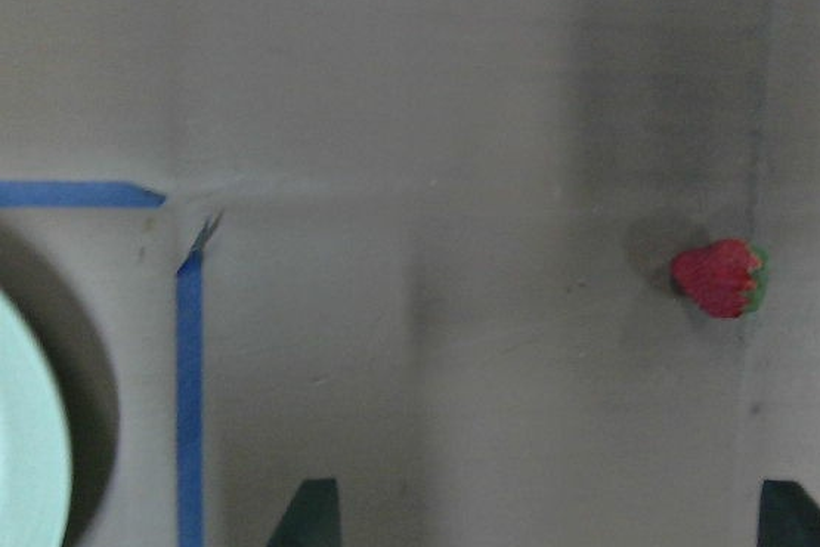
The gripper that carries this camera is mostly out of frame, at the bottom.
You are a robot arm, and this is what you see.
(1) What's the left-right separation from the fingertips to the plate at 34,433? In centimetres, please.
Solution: Looks like 18.1 centimeters to the left.
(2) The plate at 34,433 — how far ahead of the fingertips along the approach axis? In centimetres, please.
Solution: 9.7 centimeters more.
